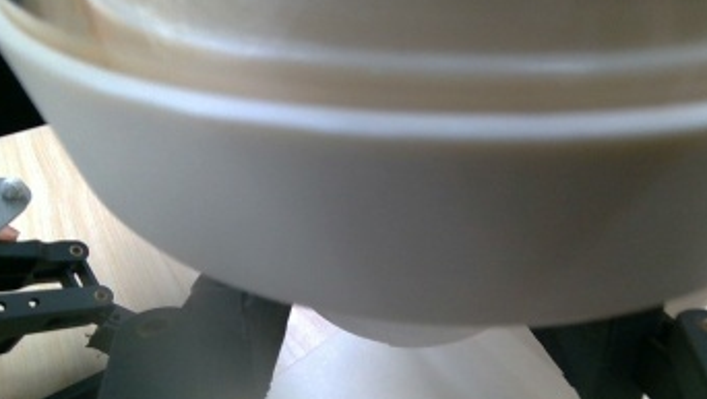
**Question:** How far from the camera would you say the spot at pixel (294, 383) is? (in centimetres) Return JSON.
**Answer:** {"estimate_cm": 20}

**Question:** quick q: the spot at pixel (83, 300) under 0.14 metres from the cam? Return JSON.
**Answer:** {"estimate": false}

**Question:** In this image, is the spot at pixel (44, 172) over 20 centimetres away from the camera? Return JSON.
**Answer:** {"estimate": true}

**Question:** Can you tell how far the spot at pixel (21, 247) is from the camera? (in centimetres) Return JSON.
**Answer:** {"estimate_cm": 18}

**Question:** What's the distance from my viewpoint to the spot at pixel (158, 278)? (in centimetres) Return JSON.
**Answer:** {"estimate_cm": 26}

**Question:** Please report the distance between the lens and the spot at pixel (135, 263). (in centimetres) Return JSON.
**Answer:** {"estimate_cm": 27}

